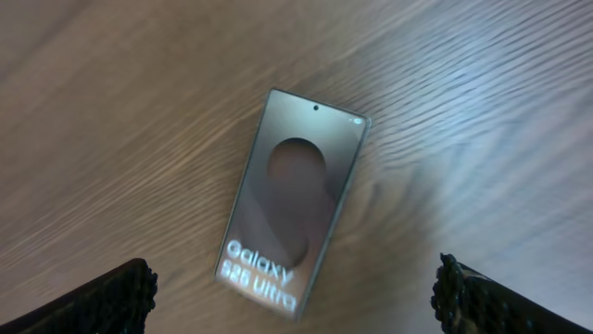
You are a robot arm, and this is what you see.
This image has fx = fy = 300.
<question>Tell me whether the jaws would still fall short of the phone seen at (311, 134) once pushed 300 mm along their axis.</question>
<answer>no</answer>
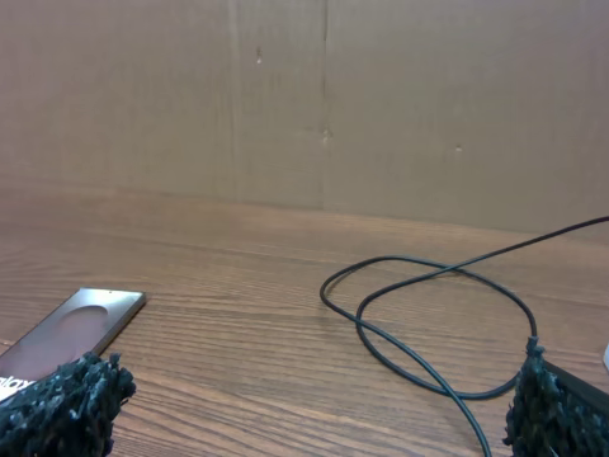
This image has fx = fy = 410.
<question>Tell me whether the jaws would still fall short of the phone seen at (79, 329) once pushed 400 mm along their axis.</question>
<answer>no</answer>
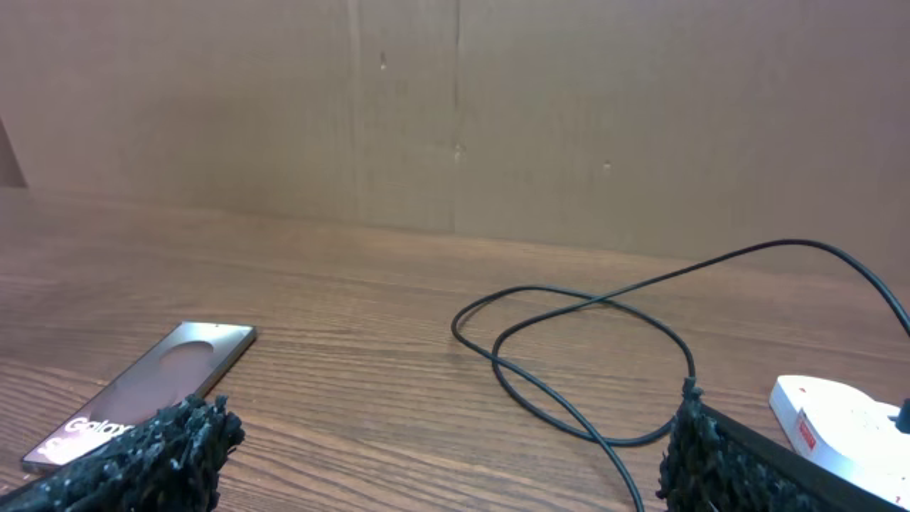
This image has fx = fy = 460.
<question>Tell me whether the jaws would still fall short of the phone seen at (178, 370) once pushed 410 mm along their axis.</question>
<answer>no</answer>
